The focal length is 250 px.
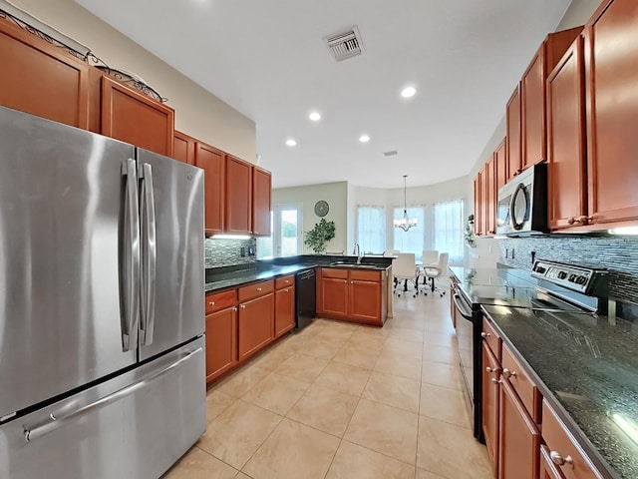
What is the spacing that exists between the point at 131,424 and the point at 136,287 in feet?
2.22

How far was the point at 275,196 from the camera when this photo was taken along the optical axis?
8.10 m

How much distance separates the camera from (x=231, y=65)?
238cm

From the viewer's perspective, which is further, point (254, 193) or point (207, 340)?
point (254, 193)

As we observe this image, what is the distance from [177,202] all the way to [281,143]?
324cm

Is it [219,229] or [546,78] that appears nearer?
[546,78]

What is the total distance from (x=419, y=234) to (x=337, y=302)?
479 centimetres

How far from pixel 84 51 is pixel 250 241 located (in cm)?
242

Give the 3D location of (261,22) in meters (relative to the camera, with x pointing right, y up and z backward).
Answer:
(-0.43, 1.64, -1.89)

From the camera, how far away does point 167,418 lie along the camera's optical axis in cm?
140

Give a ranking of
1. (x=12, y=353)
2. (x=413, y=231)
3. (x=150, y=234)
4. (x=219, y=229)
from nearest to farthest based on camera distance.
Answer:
1. (x=12, y=353)
2. (x=150, y=234)
3. (x=219, y=229)
4. (x=413, y=231)

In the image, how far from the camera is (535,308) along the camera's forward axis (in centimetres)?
149

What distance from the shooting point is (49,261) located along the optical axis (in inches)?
38.1

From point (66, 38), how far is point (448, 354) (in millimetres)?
3990

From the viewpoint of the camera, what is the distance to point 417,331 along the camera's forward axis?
356cm

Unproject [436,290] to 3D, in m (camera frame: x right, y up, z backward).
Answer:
(2.96, -1.30, -6.30)

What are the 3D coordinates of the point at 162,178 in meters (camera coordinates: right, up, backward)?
(-0.88, 0.35, -1.41)

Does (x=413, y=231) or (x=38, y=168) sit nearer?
(x=38, y=168)

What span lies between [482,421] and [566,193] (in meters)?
1.44

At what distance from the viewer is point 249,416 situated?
1.87 meters

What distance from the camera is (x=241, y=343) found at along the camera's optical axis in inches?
97.9

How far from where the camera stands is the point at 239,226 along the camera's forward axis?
285 centimetres

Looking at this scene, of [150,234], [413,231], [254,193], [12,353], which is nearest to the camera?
[12,353]
